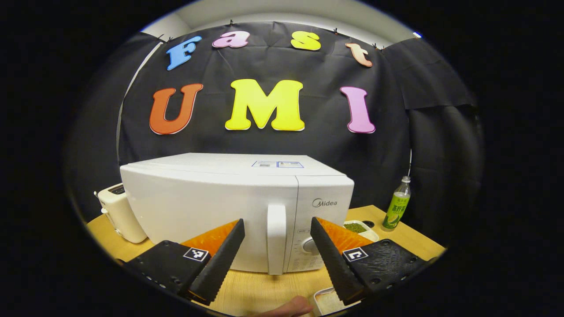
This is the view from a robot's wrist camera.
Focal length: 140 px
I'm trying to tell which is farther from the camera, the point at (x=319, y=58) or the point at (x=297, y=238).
the point at (x=319, y=58)
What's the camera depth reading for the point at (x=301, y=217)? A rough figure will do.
168 millimetres
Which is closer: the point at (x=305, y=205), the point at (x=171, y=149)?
the point at (x=305, y=205)
